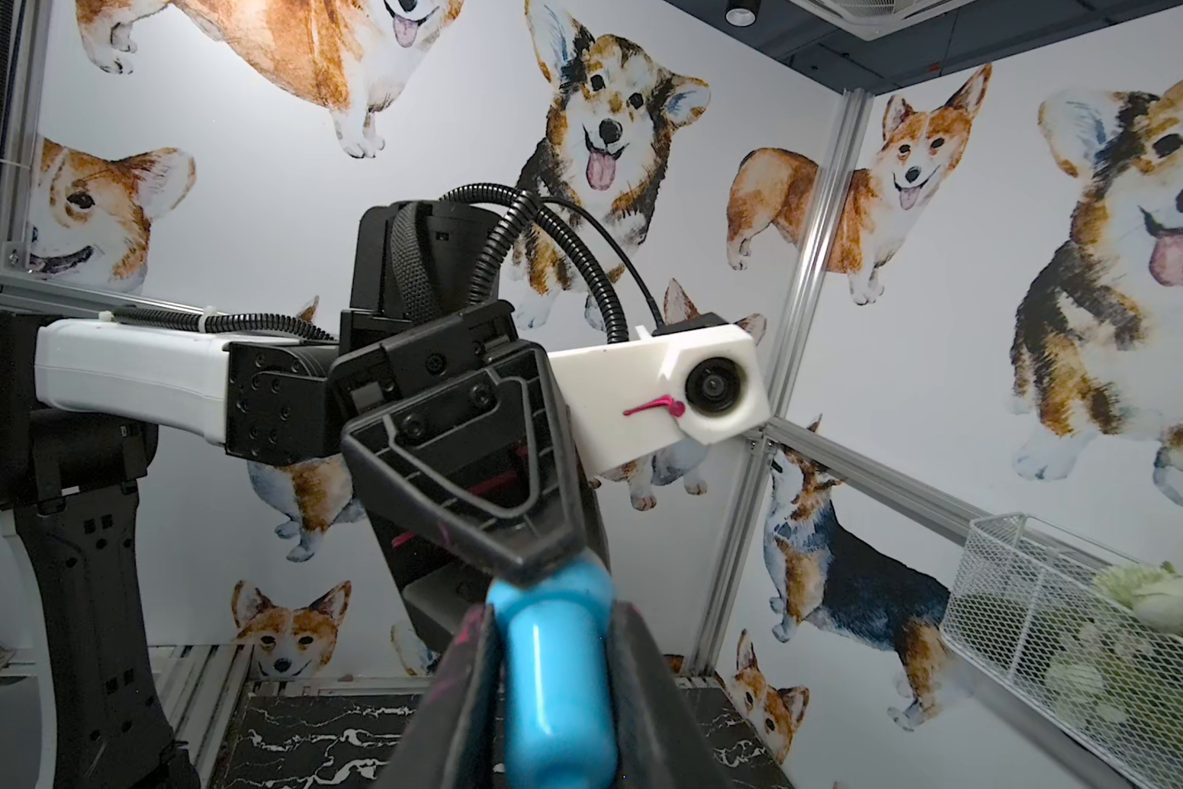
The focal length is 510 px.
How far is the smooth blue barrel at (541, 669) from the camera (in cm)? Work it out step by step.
Actual size: about 1.6 cm
Edges: (504, 670), (607, 668)
Size in pixels = sqrt((607 - 504)^2 + (670 - 668)^2) = 103 px
Distance = focal length * actual size / size in pixels = 510 * 1.6 / 103 = 7.9 cm
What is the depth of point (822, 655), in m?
0.710
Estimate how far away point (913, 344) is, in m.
0.670
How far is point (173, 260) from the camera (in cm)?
57.9
